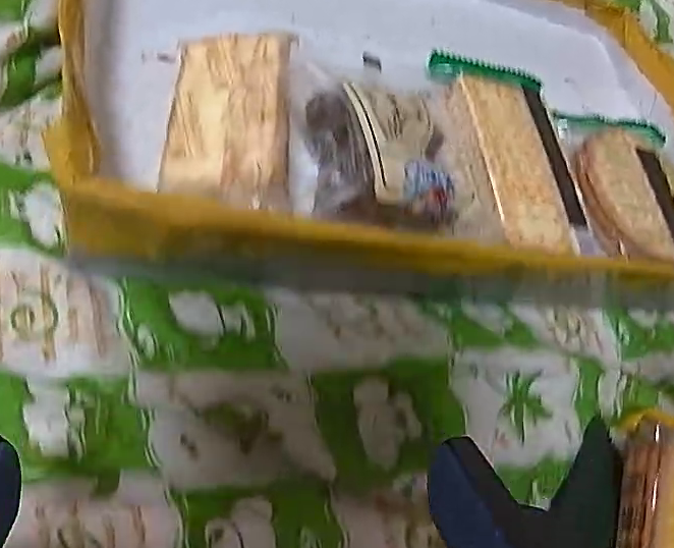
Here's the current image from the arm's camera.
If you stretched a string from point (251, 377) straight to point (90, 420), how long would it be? 46 millimeters.
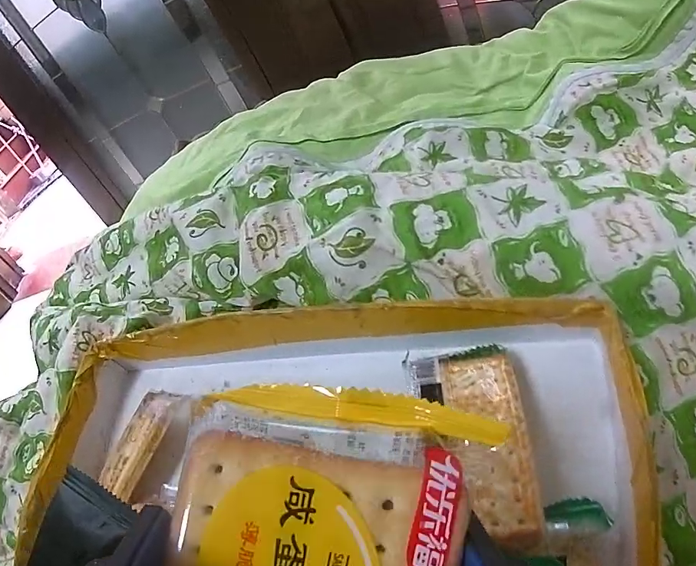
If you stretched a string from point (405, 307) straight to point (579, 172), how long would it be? 172 millimeters.
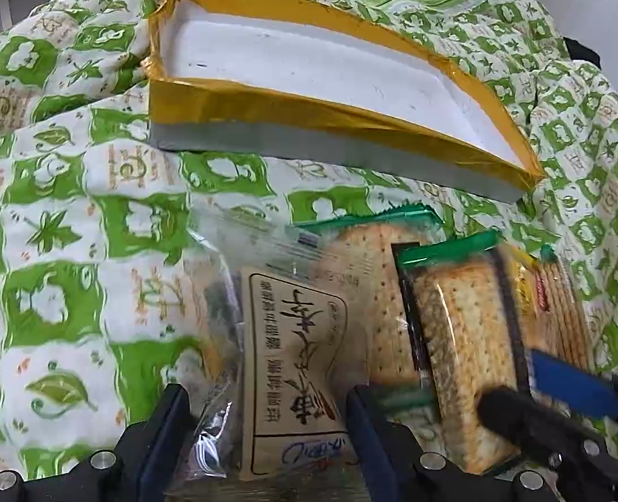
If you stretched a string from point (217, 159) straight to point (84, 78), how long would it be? 112 millimeters.
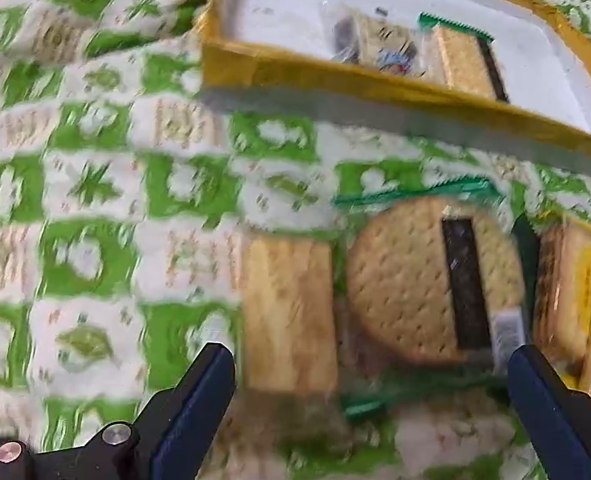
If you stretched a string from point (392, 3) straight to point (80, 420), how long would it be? 329 millimeters.
